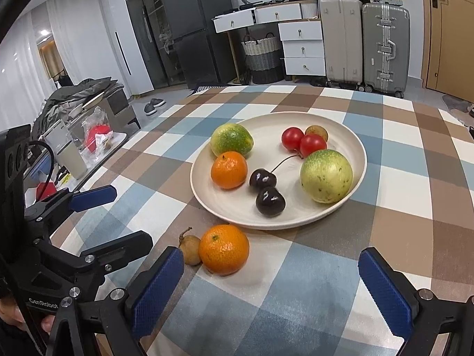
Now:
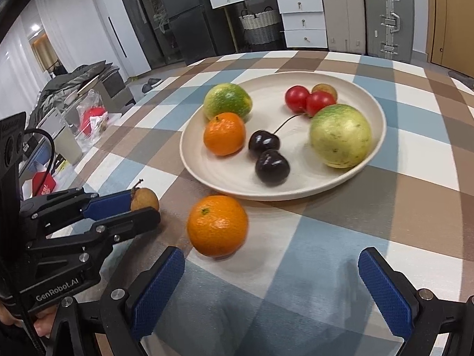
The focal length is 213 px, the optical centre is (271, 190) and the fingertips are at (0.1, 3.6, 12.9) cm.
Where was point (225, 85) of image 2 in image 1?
[230, 124]
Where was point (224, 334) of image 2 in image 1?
[225, 338]
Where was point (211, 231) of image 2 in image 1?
[221, 253]
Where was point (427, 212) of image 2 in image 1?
[400, 239]
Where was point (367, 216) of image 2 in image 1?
[346, 243]
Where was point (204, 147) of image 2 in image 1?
[211, 180]
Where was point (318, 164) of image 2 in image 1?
[307, 199]
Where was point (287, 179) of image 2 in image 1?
[281, 212]
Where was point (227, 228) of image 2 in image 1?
[232, 251]
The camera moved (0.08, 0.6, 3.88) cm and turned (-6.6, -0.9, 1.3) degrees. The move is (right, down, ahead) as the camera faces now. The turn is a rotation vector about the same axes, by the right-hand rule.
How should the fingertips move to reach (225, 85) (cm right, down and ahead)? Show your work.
Match in image 1: (230, 124)
Lens distortion: too large to triangulate
Estimated depth ≈ 22.1 cm
Right of the camera ≈ -5.3 cm
Down from the camera ≈ -12.1 cm
From the fingertips = (right, down, depth) − fingertips = (-5.3, -12.1, 22.1) − (0.1, 3.6, 12.9) = (-5.4, -15.7, 9.2) cm
Would the fingertips close on that exact spot? no
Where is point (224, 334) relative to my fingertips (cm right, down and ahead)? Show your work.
Match in image 1: (225, 338)
Lens distortion: too large to triangulate
Estimated depth ≈ 12.1 cm
Right of the camera ≈ -3.3 cm
Down from the camera ≈ 10.0 cm
From the fingertips = (right, down, depth) − fingertips = (-3.3, 10.0, 12.1) − (0.1, 3.6, 12.9) = (-3.4, 6.4, -0.8) cm
Would the fingertips close on that exact spot? no
